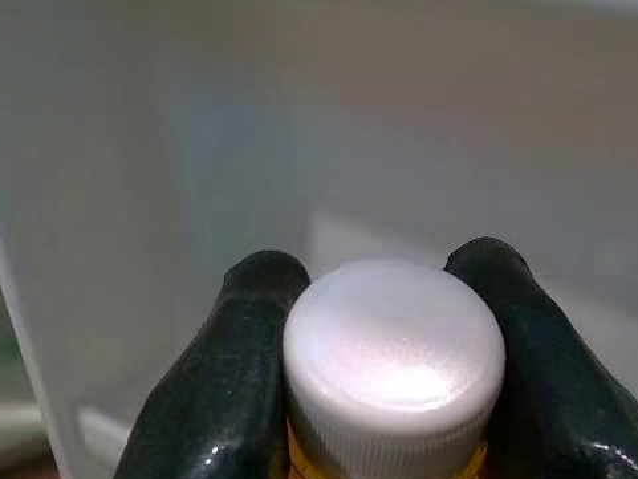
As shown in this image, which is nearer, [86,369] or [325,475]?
[325,475]

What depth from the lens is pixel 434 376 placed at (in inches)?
2.40

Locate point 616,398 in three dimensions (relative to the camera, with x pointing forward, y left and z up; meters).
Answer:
(0.057, -0.033, -0.018)

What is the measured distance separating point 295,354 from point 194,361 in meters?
0.012

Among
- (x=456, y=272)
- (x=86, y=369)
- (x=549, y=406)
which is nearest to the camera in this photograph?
(x=549, y=406)

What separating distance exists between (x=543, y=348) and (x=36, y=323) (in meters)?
0.205

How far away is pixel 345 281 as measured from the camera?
0.072m

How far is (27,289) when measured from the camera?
0.672ft

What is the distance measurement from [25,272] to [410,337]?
0.594 ft

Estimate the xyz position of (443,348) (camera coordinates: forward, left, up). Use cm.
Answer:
(6.4, -1.5, -1.3)

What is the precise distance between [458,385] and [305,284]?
0.028 meters

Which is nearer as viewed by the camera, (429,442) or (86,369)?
(429,442)

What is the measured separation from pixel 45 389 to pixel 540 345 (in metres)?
0.224

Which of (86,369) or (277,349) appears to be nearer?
(277,349)

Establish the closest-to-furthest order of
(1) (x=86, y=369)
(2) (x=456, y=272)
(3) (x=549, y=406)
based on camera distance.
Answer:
(3) (x=549, y=406), (2) (x=456, y=272), (1) (x=86, y=369)

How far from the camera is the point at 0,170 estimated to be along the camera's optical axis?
17.8 centimetres

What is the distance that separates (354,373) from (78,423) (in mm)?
222

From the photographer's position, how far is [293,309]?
0.231ft

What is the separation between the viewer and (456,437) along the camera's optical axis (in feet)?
0.195

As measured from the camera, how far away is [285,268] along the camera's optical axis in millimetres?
80

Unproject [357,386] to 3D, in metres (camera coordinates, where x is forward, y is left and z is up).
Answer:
(0.060, -0.004, -0.017)

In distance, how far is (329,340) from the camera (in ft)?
0.212

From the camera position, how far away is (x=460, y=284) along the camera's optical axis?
0.235 feet
